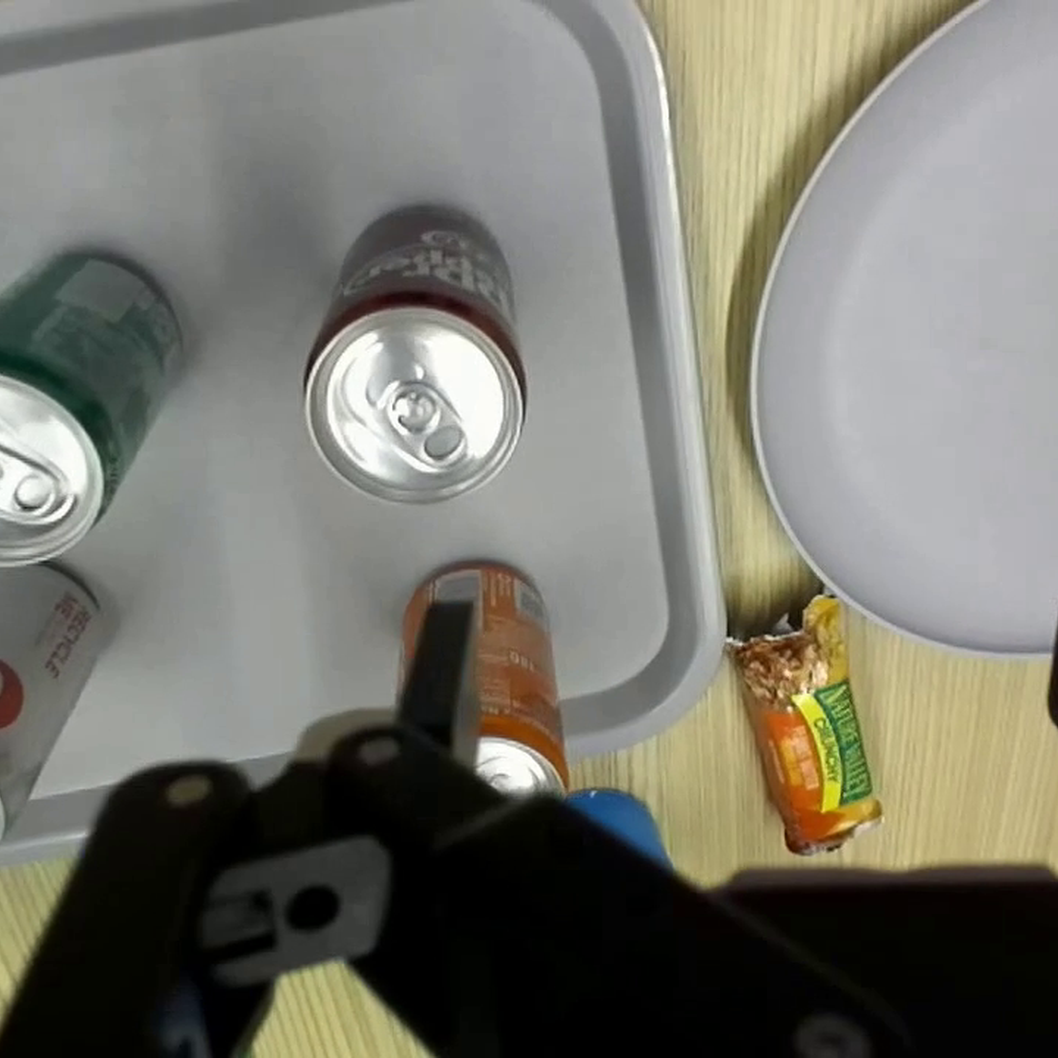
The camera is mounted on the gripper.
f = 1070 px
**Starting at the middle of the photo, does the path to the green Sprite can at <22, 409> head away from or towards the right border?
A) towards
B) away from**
B)

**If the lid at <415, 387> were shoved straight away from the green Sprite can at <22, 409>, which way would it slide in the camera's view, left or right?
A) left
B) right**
B)

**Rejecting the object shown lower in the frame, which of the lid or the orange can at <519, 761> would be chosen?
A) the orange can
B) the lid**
B)

